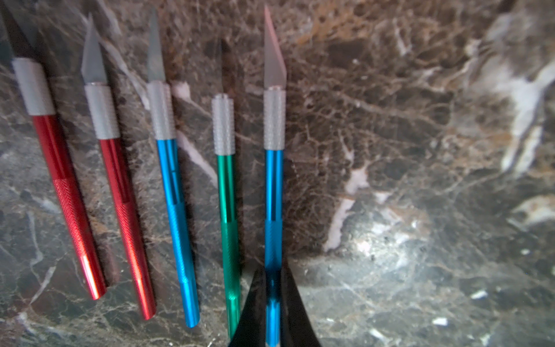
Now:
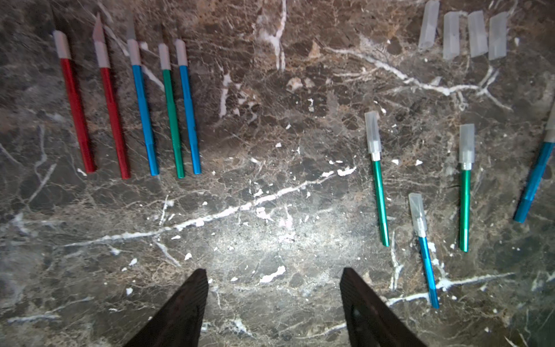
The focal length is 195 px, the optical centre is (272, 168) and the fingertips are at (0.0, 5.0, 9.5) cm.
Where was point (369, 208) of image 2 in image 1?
out of view
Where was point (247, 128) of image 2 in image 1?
[377, 279]
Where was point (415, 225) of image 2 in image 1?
out of view
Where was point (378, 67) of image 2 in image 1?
out of view
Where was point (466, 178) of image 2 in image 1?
out of view
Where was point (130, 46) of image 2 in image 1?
[153, 96]
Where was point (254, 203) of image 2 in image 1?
out of view
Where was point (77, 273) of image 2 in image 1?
out of view
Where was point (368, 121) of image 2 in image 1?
out of view
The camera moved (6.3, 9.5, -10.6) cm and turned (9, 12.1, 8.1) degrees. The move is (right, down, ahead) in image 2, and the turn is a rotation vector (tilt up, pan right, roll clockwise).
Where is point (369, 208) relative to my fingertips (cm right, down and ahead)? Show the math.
Same point in image 1: out of view, so can't triangulate
Depth ≈ 22.1 cm
Right of the camera ≈ 11.0 cm
Down from the camera ≈ 4.3 cm
From the fingertips = (right, down, depth) - fingertips = (11.0, 4.3, 22.1) - (0.0, 5.0, 9.5) = (11.0, -0.7, 12.6) cm
Would the fingertips close on that exact spot? no
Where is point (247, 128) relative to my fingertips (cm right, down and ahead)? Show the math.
Same point in image 1: (377, 279)
Lens distortion: small
With the camera's turn undone = (377, 279) rotated by (-9, -12.1, -8.1) degrees = (352, 296)
Disparity in y = 296 - 128 = 168 px
Pixels from centre = 296 - 168 = 128 px
Depth = (focal length · move down - pixels from centre · move ahead) / disparity = (195 · 9.5 - 128 · (-10.6)) / 168 = (1852.5 - (-1356.8)) / 168 = 3209.3 / 168 = 19.1 cm
Right of the camera ≈ -2.5 cm
Down from the camera ≈ -3.7 cm
From the fingertips = (right, down, depth) - fingertips = (-2.5, -3.7, 19.1) - (0.0, 5.0, 9.5) = (-2.5, -8.7, 9.6) cm
Would the fingertips close on that exact spot? no
